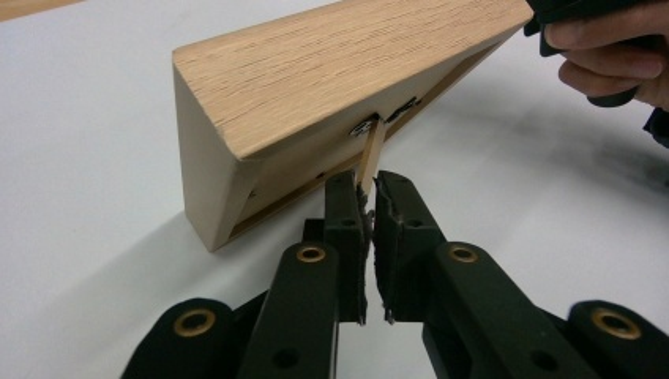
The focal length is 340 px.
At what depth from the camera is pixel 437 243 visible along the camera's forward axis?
0.078m

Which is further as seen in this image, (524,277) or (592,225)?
(592,225)

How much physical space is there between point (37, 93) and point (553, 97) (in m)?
0.389

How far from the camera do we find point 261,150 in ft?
0.230

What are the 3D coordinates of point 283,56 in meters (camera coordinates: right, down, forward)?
(-0.012, -0.030, 0.078)

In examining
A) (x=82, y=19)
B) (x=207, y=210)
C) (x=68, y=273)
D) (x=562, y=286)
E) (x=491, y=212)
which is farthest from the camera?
(x=82, y=19)

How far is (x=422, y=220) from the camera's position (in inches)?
3.21

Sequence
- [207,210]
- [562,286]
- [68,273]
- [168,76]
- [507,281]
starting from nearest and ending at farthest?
[507,281]
[207,210]
[68,273]
[562,286]
[168,76]

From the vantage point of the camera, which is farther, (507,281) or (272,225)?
(272,225)

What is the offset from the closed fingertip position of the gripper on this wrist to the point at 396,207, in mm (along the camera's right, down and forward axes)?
(6, 3, -23)

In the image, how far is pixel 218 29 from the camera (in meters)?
0.296

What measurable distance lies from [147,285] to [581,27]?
228mm

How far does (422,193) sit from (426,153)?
35 mm

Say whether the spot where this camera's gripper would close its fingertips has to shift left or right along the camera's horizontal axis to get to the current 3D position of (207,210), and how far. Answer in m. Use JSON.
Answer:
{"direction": "left", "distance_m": 0.056}

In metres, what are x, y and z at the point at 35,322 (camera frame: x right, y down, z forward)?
(-0.126, 0.056, 0.143)

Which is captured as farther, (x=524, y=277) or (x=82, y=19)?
(x=82, y=19)

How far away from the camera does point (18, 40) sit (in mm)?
257

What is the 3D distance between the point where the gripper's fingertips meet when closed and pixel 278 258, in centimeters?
7.9

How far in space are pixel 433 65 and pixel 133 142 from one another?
18.9cm

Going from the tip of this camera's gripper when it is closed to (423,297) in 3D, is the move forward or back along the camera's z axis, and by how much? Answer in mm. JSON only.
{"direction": "back", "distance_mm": 31}

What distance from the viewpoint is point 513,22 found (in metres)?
0.112

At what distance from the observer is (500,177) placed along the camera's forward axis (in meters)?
0.226

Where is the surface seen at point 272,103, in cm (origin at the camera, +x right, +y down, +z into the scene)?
(-1.3, -1.8, 7.3)

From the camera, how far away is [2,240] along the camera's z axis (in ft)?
0.534

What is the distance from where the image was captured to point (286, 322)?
0.055 m

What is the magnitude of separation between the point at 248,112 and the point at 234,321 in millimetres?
41

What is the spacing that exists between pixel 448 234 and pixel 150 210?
0.163 meters
